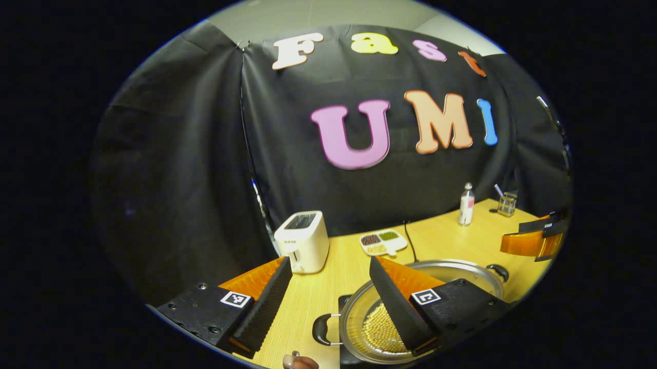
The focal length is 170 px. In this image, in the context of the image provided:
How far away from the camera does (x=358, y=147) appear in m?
0.608

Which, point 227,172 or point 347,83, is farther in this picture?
point 347,83

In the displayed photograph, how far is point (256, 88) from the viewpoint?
0.573 meters

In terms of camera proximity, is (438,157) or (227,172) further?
(438,157)

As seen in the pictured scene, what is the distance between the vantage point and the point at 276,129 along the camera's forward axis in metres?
0.629

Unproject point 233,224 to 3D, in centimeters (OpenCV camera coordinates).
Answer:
(-30.3, 13.5, 44.7)

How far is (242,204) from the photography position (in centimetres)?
52.6

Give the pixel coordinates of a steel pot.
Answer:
[464,268]

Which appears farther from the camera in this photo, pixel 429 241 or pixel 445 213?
pixel 445 213

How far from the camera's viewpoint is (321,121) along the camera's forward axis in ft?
1.965

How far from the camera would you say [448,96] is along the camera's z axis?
18.32 inches

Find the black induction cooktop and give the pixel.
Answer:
(345, 301)

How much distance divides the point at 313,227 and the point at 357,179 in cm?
30.8

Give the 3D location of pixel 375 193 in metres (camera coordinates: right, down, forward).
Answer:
(0.193, 0.033, 0.654)

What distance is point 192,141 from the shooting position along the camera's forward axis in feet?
1.040

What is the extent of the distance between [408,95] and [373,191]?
49.1 cm

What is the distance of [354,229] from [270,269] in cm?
63.3

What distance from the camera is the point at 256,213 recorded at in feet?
2.003

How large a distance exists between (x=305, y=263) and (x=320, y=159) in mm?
438
